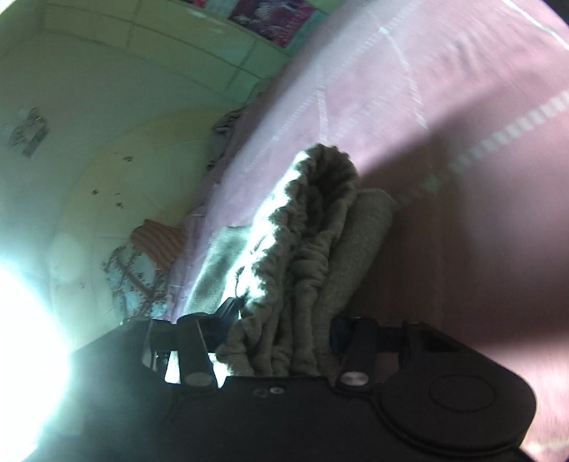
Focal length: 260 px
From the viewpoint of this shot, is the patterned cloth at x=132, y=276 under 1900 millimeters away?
Yes.
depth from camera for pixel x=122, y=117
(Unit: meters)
Roughly 1.223 meters from the viewpoint.
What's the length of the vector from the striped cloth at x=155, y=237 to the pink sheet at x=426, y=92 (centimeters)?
Around 102.8 centimeters, point to point.
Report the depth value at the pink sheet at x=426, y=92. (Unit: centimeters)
17.7 centimeters or so.
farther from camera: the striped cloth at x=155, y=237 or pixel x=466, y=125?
The striped cloth at x=155, y=237, I'd say.
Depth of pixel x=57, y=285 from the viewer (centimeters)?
It's 84.0 centimeters away.
